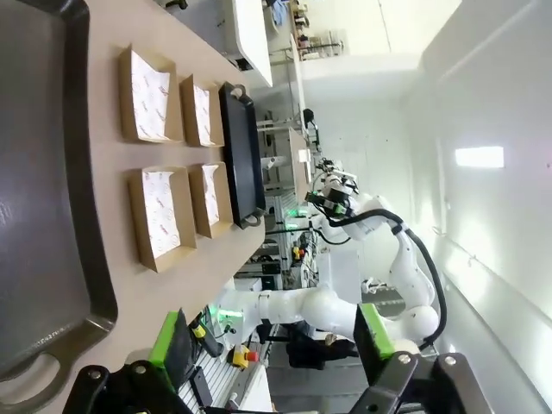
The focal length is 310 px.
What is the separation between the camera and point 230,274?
0.741 m

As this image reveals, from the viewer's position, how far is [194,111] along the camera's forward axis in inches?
21.93

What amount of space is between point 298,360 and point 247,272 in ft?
4.514

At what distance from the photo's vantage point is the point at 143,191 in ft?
1.264

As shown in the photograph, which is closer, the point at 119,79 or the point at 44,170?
the point at 44,170

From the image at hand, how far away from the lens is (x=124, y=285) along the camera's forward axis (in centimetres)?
36.6

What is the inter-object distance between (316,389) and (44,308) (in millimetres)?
3637

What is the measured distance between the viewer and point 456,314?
302.0cm

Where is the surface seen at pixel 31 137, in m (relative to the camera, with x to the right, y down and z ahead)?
(-0.237, -0.072, 0.231)

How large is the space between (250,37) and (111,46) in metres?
1.011

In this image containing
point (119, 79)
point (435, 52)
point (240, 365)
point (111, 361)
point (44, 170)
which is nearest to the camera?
point (44, 170)

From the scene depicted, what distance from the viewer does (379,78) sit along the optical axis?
3.859m

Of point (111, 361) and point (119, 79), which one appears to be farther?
point (119, 79)

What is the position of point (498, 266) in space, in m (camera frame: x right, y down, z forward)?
(2.038, 0.506, 2.305)

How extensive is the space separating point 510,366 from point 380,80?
376.5cm

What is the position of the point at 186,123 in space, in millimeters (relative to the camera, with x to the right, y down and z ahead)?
(-171, -169, 570)

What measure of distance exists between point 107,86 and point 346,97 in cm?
438.2

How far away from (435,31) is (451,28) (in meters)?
0.815

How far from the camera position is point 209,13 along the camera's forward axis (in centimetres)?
252.3

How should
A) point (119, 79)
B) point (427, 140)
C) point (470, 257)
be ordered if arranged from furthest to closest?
point (427, 140) → point (470, 257) → point (119, 79)

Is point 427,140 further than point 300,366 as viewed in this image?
Yes

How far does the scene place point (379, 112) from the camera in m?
4.172

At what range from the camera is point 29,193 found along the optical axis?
230 millimetres
